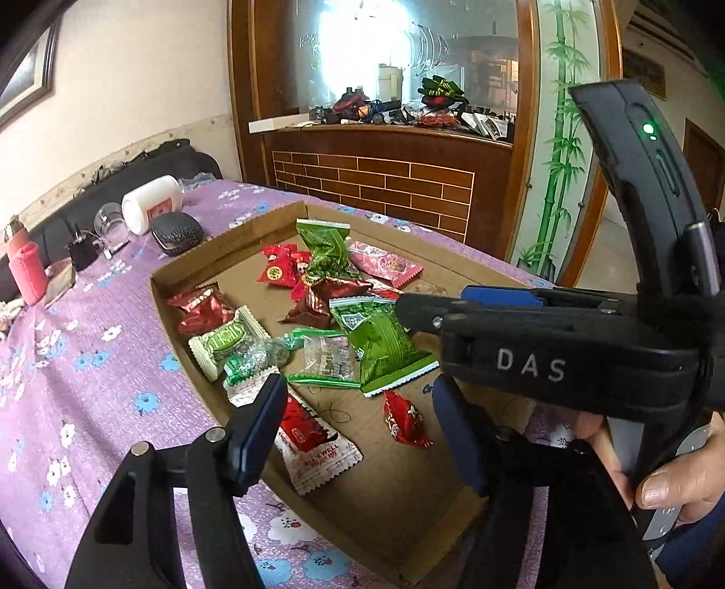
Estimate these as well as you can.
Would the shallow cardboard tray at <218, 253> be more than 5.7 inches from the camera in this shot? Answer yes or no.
yes
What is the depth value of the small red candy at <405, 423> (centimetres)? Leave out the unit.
12
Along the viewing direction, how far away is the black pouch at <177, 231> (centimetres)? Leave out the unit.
30
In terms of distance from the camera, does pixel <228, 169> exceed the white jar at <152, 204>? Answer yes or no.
yes
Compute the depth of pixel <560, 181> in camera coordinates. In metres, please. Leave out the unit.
0.65
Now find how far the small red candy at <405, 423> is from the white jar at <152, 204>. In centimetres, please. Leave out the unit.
52
